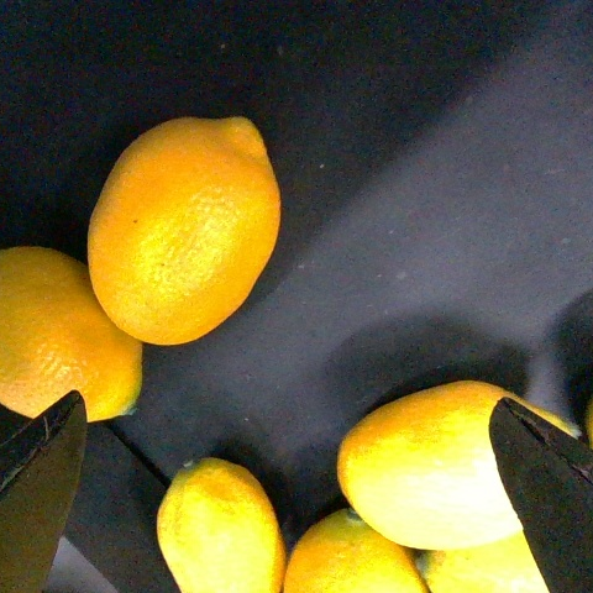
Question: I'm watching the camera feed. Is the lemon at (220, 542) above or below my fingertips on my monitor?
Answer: below

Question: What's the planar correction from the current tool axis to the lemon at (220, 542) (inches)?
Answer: left 0.8, then down 4.8

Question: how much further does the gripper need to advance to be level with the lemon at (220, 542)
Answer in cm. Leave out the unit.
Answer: 5.2

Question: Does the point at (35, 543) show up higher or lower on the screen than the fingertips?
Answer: lower

